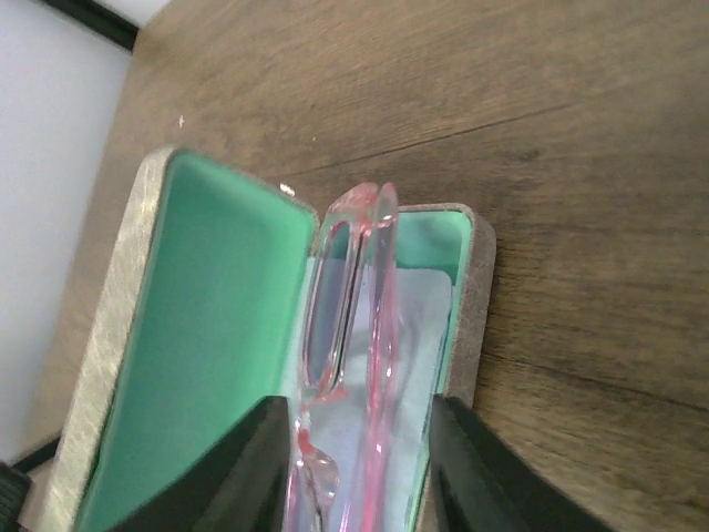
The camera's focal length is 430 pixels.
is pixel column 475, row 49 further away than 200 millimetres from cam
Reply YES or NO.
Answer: NO
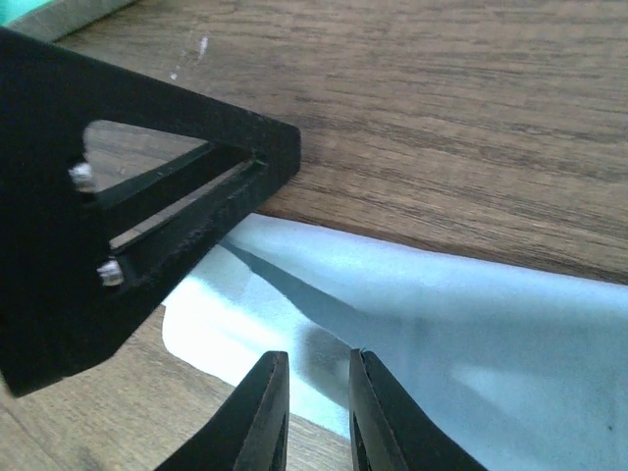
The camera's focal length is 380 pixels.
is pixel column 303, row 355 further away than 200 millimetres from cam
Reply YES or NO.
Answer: NO
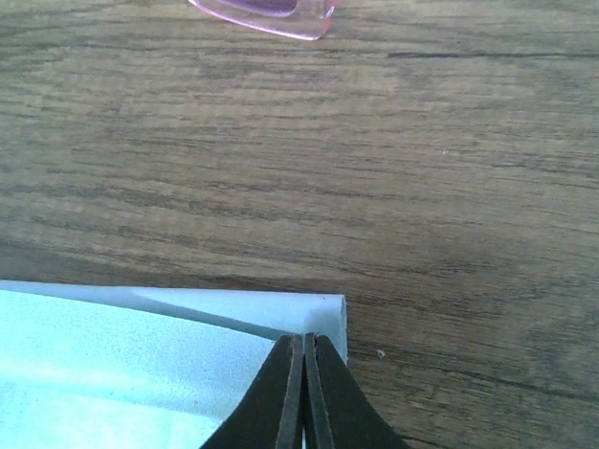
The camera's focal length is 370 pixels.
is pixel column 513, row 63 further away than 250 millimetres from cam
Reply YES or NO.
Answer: NO
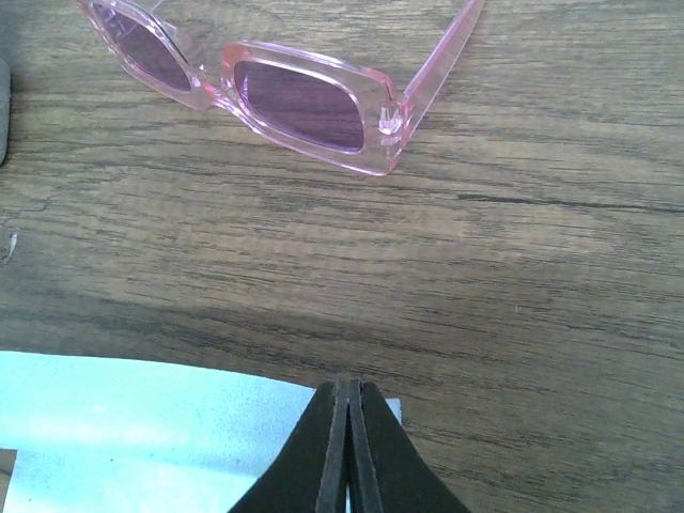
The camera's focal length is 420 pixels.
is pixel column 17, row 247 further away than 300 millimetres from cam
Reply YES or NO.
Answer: NO
